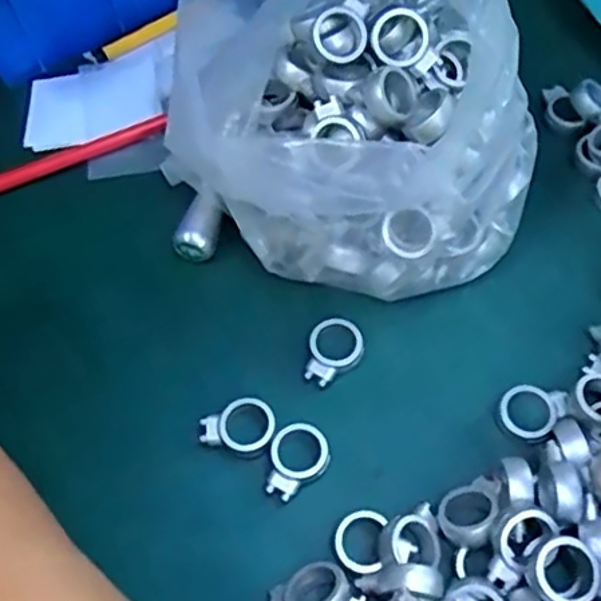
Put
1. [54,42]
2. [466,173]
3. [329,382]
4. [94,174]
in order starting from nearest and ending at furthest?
[466,173] → [329,382] → [94,174] → [54,42]

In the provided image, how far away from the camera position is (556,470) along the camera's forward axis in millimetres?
314

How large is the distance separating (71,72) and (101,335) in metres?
0.18

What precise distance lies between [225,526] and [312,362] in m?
0.08

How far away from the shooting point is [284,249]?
1.225ft

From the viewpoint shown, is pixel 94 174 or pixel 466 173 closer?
pixel 466 173

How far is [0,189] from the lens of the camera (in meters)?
0.43

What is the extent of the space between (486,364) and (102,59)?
0.30m

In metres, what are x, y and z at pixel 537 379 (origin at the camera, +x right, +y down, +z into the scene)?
(0.112, 0.037, 0.354)

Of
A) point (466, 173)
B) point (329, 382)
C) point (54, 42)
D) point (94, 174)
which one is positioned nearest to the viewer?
point (466, 173)

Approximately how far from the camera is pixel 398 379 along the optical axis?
36.4cm

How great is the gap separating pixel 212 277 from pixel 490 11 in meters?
0.19

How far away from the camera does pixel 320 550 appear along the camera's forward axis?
0.32 m

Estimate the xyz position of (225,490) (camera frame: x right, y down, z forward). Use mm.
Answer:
(-34, 86, 344)

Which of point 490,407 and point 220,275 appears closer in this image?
point 490,407

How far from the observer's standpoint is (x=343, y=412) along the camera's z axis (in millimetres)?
356

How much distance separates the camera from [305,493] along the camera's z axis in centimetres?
33.7

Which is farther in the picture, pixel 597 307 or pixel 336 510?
pixel 597 307

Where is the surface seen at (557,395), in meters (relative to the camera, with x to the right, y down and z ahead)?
(0.118, 0.044, 0.343)

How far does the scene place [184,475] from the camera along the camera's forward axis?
1.146 ft

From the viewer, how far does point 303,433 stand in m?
0.34

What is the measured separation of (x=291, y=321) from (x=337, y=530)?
0.10 meters

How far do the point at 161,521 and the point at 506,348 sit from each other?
18.0 cm
